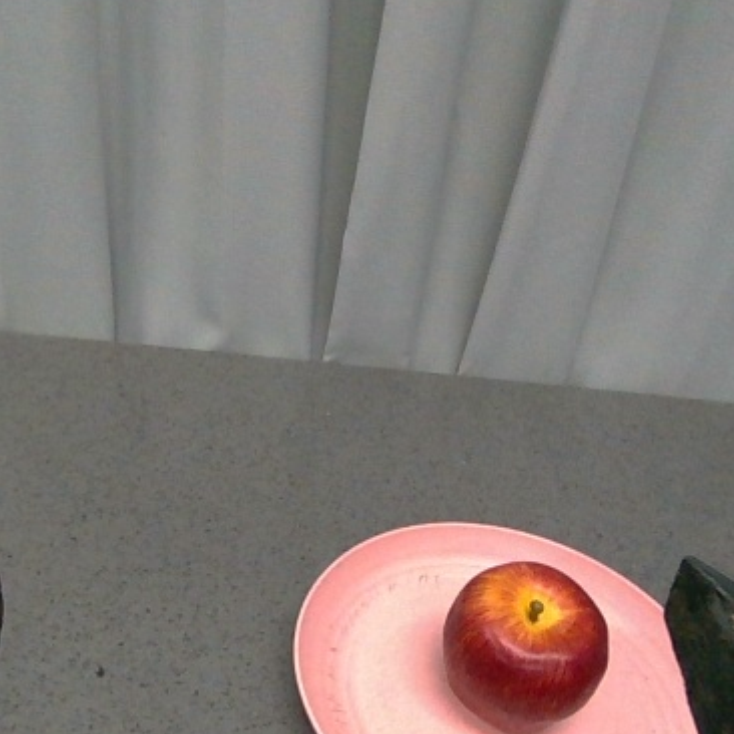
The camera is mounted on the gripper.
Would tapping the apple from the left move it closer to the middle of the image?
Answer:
no
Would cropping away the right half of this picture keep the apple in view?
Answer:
no
